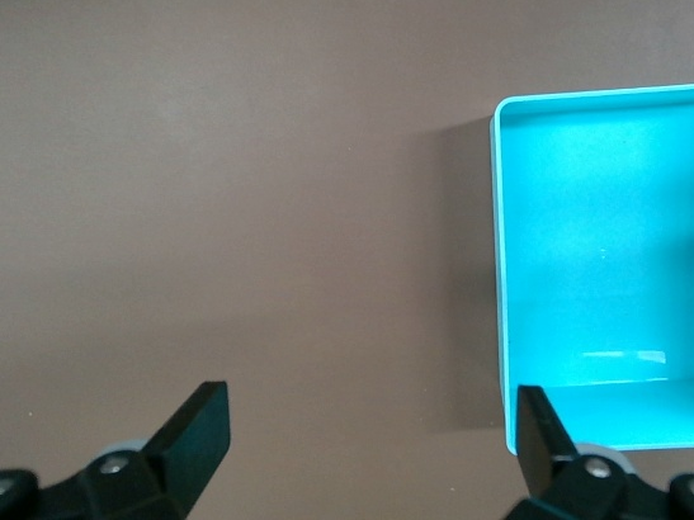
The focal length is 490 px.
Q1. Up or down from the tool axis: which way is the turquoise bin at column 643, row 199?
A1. up

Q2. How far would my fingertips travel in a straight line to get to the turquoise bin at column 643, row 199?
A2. 16.8 inches

